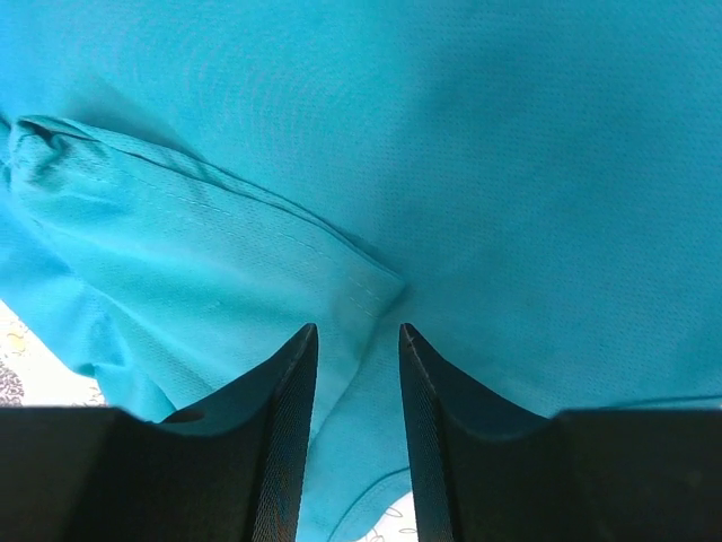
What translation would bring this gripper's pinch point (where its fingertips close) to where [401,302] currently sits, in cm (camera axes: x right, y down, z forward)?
(1.5, -1.0, 0.6)

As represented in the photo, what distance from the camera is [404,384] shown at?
0.131 m

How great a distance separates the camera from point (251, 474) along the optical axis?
0.059m

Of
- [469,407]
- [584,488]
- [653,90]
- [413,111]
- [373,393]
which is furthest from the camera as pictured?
[373,393]

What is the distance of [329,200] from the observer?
0.147 meters

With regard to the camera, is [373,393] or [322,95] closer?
[322,95]

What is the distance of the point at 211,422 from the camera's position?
0.226 ft

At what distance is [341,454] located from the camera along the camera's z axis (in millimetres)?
193

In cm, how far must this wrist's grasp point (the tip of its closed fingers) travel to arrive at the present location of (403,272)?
2.5

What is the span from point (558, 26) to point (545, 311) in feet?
0.262

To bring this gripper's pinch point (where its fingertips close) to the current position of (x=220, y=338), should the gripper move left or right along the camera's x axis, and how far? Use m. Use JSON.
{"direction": "left", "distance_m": 0.056}

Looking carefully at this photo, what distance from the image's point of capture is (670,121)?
11.1cm

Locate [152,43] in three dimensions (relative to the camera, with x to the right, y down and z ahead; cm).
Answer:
(-7.0, -7.8, 14.6)

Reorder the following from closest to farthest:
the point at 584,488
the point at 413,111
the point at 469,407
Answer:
the point at 584,488 < the point at 469,407 < the point at 413,111

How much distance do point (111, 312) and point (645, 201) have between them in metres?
0.200

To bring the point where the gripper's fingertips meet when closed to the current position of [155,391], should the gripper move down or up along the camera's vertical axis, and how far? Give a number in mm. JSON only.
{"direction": "down", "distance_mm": 33}

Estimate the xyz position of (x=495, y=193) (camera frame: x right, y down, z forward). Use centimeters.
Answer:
(4.0, -2.4, 13.1)

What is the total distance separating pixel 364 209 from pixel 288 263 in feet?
0.118

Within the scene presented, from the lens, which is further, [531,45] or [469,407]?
[531,45]

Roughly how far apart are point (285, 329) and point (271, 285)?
0.064ft

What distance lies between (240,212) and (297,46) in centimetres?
5.8

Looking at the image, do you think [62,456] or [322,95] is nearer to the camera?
[62,456]

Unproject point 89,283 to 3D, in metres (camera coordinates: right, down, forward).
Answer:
(-0.115, 0.003, 0.185)

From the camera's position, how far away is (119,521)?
0.114 ft

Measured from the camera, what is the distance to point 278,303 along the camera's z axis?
0.170m

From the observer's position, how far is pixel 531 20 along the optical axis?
0.367 ft

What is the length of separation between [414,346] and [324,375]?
6.7 centimetres
